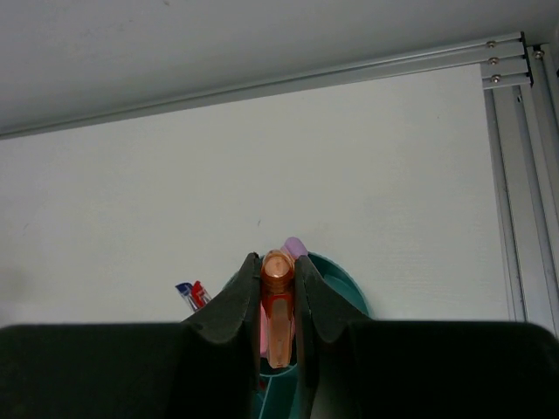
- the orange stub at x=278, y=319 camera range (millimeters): 131
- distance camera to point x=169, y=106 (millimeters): 634
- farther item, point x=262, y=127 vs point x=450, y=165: point x=262, y=127
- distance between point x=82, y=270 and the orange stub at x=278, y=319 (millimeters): 502
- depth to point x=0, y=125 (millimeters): 861
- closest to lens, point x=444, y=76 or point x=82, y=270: point x=444, y=76
